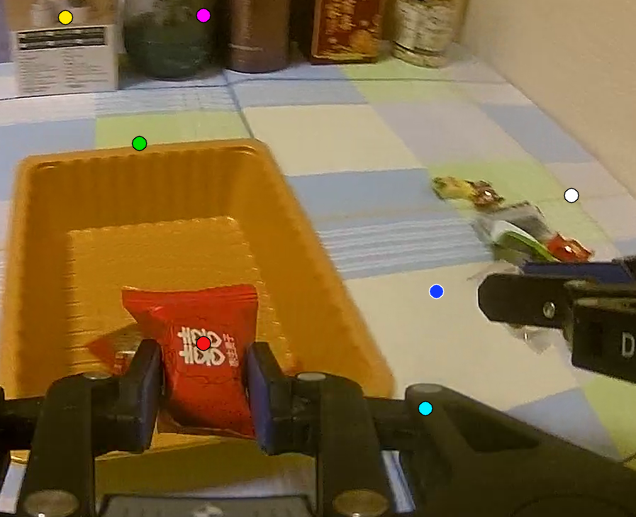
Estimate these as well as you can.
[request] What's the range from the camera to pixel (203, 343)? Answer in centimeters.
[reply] approximately 15.0 centimeters
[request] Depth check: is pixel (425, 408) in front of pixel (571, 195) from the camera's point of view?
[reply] yes
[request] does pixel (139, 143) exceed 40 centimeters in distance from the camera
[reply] yes
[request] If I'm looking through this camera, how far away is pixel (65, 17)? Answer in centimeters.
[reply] approximately 52.2 centimeters
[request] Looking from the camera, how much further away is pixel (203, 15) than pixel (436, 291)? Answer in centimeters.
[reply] approximately 18.3 centimeters
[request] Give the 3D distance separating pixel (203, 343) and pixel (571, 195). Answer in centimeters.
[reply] approximately 56.4 centimeters
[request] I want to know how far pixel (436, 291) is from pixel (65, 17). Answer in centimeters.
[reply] approximately 50.3 centimeters
